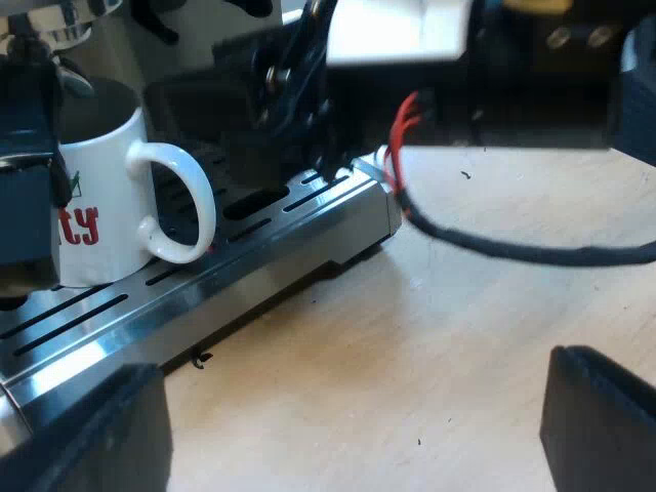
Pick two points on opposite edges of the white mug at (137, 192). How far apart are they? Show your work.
Actual size ≈ 9.8 cm
Opposite edges: (137, 97), (137, 270)
Size in pixels = 270 - 97 = 173 px
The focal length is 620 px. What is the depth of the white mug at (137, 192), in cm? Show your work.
Distance = focal length × actual size / size in pixels = 620 × 9.8 / 173 = 35.1 cm
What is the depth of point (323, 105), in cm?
22.9
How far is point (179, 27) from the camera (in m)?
0.40
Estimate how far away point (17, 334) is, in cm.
32.7
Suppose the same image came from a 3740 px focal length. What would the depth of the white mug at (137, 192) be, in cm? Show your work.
Distance = focal length × actual size / size in pixels = 3740 × 9.8 / 173 = 211.9 cm
